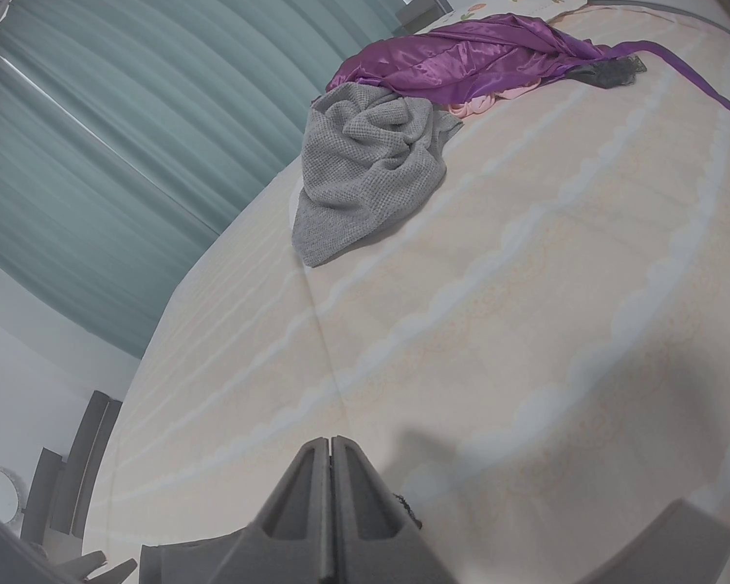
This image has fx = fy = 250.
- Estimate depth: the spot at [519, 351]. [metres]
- 0.106 metres.
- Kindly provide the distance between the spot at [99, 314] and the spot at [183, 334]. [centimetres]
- I'd say 196.2 centimetres.
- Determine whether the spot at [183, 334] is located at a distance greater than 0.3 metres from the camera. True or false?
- True.
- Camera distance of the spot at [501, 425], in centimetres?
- Estimated at 9.2 centimetres.
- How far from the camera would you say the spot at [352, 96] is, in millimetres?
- It's roughly 226 millimetres from the lens.
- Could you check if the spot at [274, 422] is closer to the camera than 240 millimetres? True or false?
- True.
